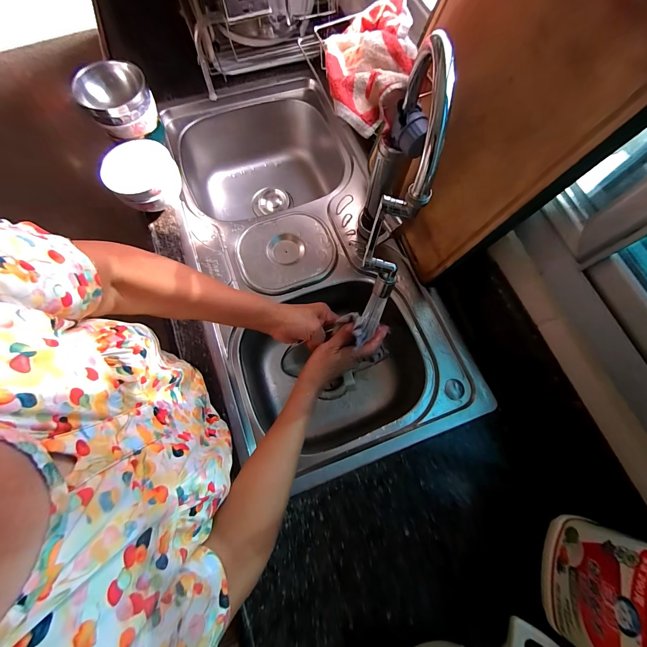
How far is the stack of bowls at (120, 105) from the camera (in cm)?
56.0
